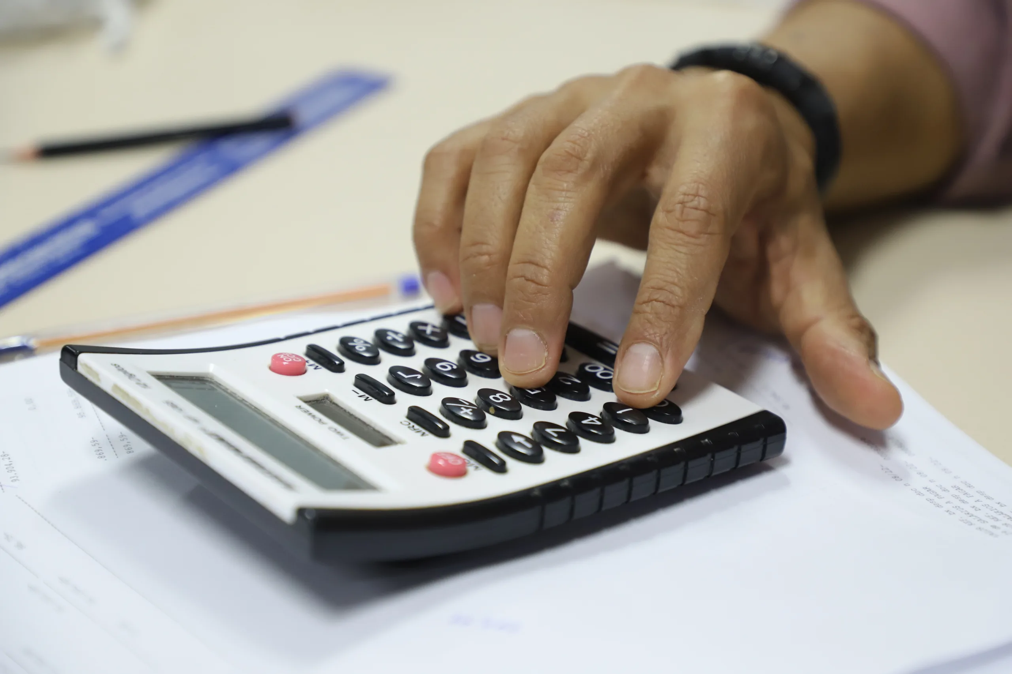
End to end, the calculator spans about seventeen centimetres.
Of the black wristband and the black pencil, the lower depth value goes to the black wristband.
